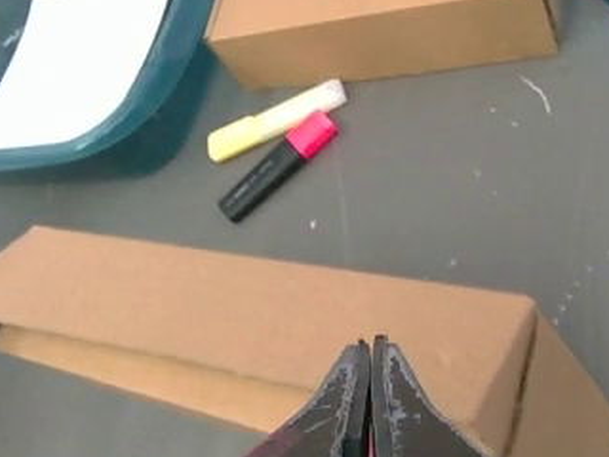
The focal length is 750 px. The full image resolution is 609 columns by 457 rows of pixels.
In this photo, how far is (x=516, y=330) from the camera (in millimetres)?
228

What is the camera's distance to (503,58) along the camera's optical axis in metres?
0.518

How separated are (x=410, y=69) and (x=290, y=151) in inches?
4.22

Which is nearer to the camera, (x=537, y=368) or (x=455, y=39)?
(x=537, y=368)

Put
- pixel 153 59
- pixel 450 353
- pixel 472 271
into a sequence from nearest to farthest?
pixel 450 353 < pixel 472 271 < pixel 153 59

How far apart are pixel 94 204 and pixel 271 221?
185mm

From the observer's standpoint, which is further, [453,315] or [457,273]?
[457,273]

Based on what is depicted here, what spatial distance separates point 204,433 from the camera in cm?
50.0

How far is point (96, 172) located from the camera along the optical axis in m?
0.658

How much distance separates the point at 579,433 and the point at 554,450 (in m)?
0.036

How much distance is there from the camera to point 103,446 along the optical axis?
0.534m

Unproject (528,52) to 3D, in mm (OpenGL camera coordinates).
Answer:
(155, 122, -506)

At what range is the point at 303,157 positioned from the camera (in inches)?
21.92

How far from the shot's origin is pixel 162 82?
1.865 ft

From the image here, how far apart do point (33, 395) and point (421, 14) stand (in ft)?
1.326

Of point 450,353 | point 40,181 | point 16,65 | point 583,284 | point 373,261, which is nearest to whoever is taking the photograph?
point 450,353

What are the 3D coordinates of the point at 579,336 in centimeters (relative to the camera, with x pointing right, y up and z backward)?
(15.6, -6.1, -40.7)

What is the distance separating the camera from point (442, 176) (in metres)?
0.502

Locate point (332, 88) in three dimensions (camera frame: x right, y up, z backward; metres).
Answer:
(0.022, 0.105, -0.567)

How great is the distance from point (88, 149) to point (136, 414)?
0.193 meters

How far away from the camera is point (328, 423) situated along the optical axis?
100 millimetres

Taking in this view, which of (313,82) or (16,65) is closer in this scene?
(313,82)

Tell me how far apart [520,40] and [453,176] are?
4.08 inches
